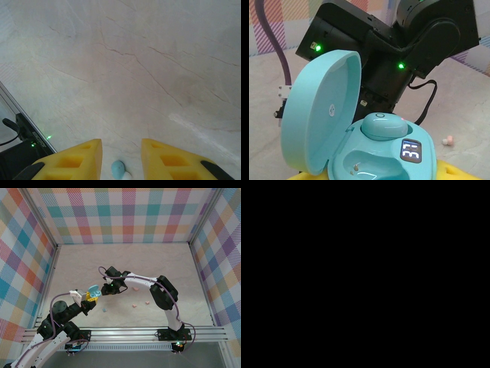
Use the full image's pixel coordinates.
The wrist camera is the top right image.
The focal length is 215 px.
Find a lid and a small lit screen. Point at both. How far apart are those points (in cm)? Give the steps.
Lid: pixel (321, 111), depth ≈ 7.8 cm
Small lit screen: pixel (410, 151), depth ≈ 8.4 cm
Offset across the image ≈ 3.7 cm
Depth offset = 8.4 − 7.8 = 0.6 cm
Total distance = √(offset across the image² + depth offset²) = √(3.7² + 0.6²) = 3.7 cm
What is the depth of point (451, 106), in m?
0.565
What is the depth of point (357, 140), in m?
0.089
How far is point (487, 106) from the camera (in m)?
0.593
